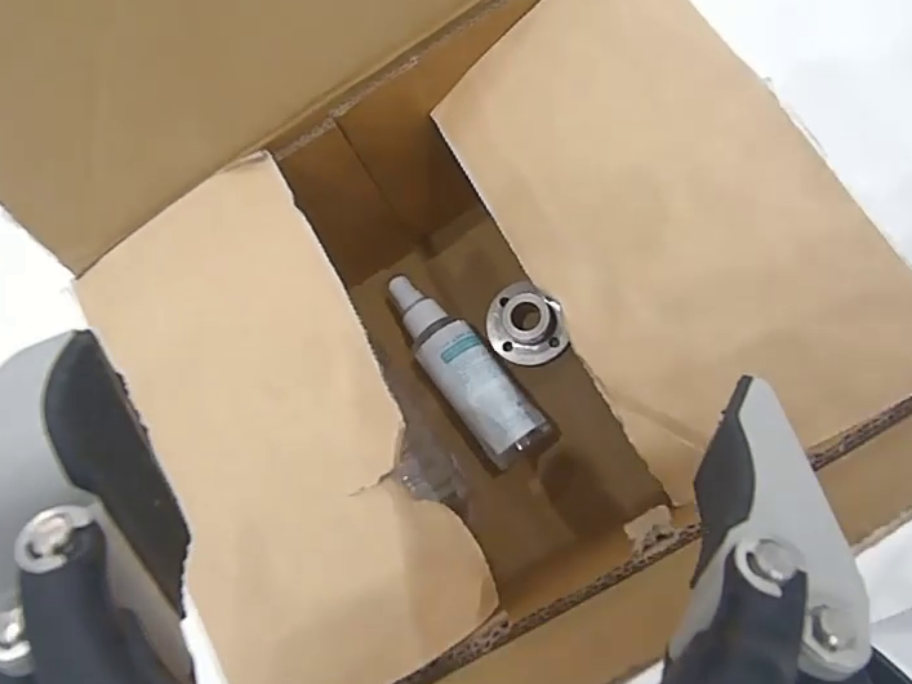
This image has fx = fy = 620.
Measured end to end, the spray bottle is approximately 14.2 cm.
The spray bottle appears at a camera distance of 36.8 cm.
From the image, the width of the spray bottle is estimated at 4.0 cm.
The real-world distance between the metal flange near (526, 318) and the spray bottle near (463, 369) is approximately 5.7 cm.
